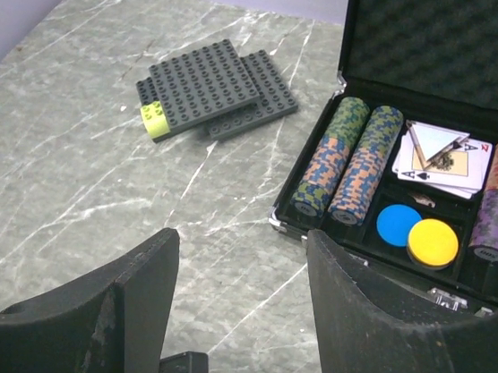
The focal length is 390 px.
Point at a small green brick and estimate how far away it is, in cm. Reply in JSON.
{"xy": [156, 118], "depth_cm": 55.0}
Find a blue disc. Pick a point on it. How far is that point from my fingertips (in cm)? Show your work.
Where the fingertips would meet: at (241, 236), depth ~ 14.9 cm
Blue disc: at (399, 224), depth ~ 43.1 cm
Forward = object depth - fingertip depth = 43.1 - 14.9 = 28.2 cm
Right of the fingertips ~ 16.5 cm
Down from the fingertips ~ 2.3 cm
Straight-line distance = sqrt(forward**2 + right**2 + down**2) = sqrt(28.2**2 + 16.5**2 + 2.3**2) = 32.8 cm
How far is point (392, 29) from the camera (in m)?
0.452
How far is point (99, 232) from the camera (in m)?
0.510
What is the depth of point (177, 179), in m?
0.530
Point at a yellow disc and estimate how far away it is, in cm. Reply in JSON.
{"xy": [432, 242], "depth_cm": 40.6}
